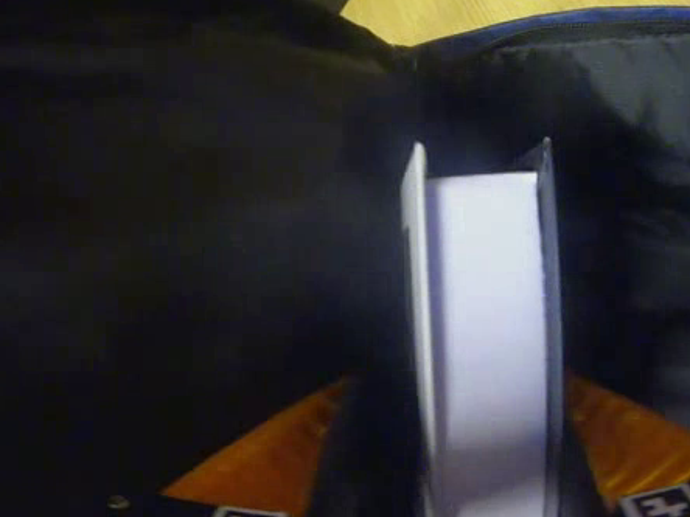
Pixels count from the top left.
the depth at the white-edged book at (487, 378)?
0.105 meters.
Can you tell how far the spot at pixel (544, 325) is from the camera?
0.104 meters.
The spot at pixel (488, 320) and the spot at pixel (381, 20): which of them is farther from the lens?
The spot at pixel (381, 20).
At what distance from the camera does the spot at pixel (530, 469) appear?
0.102 meters.
